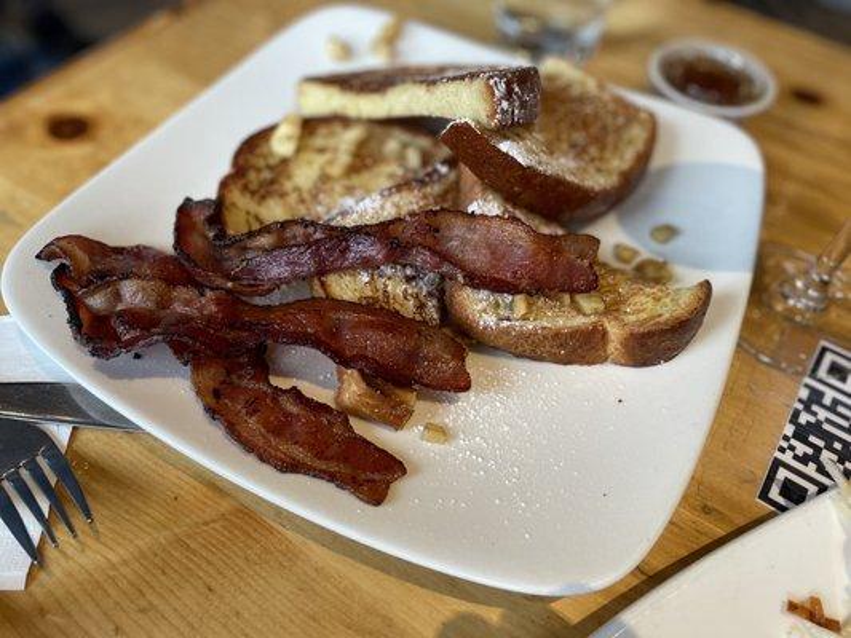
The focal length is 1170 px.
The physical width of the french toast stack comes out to 0.191 m.
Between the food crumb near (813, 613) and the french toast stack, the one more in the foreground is the food crumb.
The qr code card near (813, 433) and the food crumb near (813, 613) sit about 0.088 m from each other.
